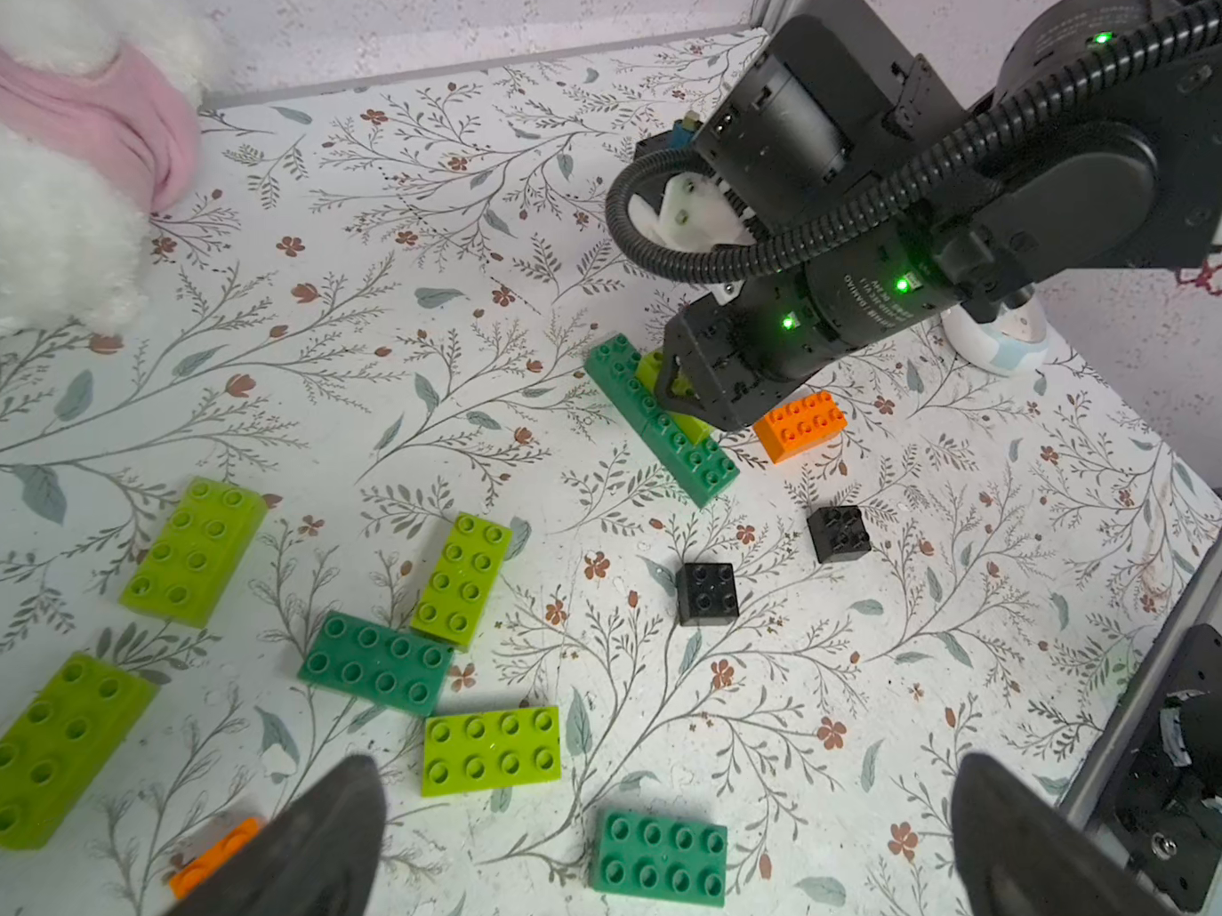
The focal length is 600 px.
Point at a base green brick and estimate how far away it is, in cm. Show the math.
Pixel: (28, 782)
Endpoints: (12, 726), (89, 784)
Span in pixels = sqrt((89 - 12)^2 + (784 - 726)^2) = 96 px
Physical span ≈ 3.8 cm
Depth = focal length * physical span / span in pixels = 600 * 3.8 / 96 = 23.8 cm
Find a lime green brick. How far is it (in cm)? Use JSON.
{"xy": [181, 578], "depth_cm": 28.7}
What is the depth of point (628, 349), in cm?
42.0
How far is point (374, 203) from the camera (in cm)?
45.0
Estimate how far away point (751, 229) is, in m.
0.290
